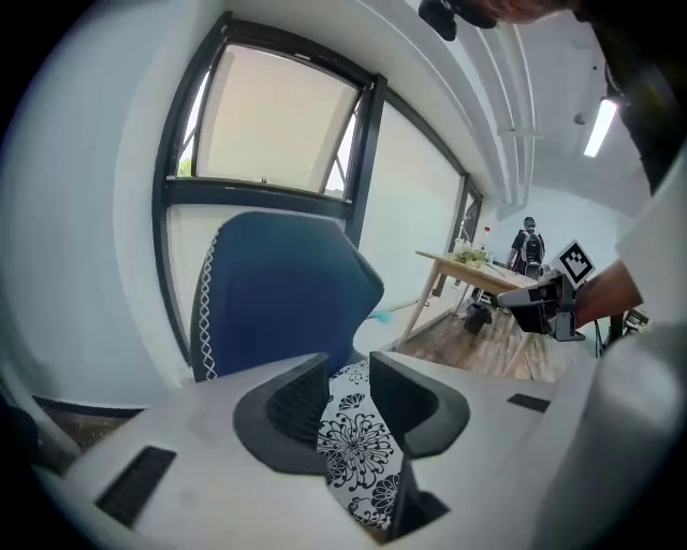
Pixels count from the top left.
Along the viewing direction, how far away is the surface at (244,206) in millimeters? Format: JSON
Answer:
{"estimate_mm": 554}
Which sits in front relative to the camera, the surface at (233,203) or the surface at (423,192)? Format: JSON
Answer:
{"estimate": "surface at (233,203)"}
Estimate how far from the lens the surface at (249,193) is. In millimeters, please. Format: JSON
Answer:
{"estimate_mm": 537}
